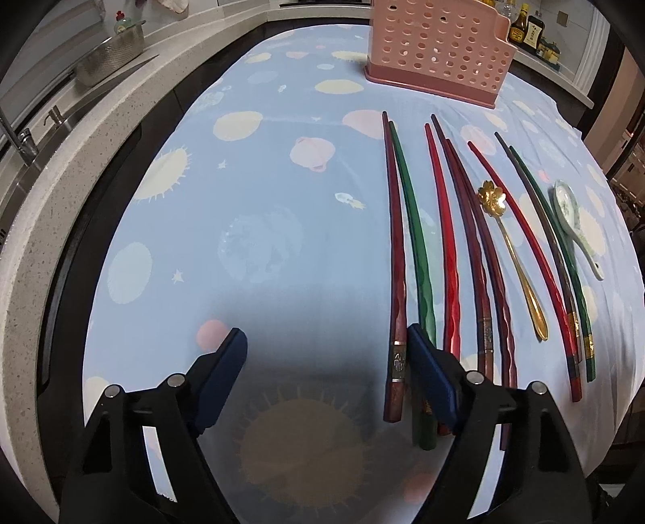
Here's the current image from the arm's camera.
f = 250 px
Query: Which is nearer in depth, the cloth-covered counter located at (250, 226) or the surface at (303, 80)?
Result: The cloth-covered counter located at (250, 226).
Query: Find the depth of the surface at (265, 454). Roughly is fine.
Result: 92 mm.
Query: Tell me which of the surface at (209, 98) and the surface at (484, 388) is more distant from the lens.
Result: The surface at (209, 98).
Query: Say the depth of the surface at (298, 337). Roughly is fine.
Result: 118 mm.
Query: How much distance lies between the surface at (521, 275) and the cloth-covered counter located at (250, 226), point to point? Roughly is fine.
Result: 183 mm.
